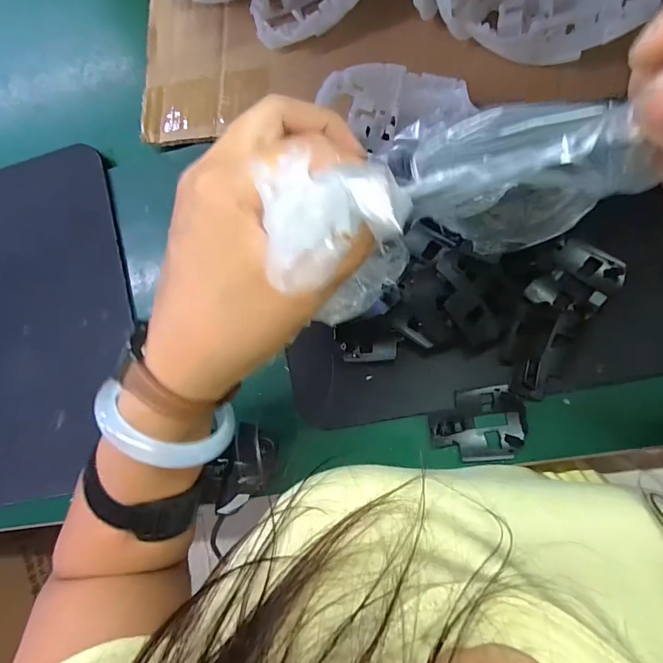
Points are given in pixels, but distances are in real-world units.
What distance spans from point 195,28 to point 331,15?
134 mm

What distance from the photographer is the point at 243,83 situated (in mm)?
337

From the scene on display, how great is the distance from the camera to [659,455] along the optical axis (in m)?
0.43

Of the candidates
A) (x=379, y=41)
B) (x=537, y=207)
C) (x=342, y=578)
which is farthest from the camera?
(x=379, y=41)

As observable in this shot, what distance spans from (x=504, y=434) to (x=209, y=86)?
36.3 centimetres

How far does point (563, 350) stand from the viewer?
288 mm

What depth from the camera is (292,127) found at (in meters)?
0.17

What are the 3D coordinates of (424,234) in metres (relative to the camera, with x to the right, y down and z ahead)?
(0.067, -0.070, 0.295)

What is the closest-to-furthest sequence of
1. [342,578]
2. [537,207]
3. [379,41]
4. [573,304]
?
[342,578], [537,207], [573,304], [379,41]

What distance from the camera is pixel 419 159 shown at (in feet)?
0.53

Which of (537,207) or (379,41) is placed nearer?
(537,207)

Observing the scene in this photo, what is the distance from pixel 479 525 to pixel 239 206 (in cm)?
17.1

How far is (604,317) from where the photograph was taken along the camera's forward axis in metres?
0.28

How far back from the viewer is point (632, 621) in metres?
0.15

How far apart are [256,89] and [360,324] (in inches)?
8.36

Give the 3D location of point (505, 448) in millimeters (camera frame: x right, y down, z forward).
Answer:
(125, 84, 294)

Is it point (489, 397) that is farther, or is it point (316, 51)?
point (316, 51)

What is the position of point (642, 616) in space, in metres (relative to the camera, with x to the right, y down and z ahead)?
(0.113, 0.104, 0.149)

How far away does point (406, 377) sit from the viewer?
0.31m

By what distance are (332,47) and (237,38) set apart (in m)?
0.08

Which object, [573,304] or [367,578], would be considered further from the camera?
[573,304]

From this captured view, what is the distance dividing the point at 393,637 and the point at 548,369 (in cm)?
21.3

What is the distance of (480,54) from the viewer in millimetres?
302
